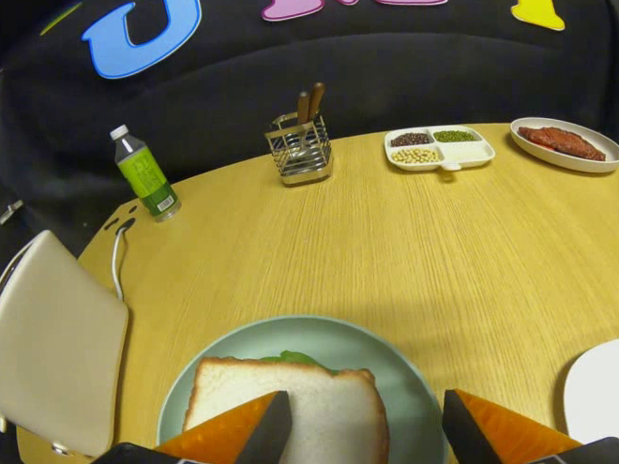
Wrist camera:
- leafy greens (x, y): (290, 358)
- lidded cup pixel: Not visible.
- additional distance the bottle @ (145, 172) beyond point (570, 409): 37.4 centimetres.
- point (478, 260) observed depth: 24.1 centimetres.
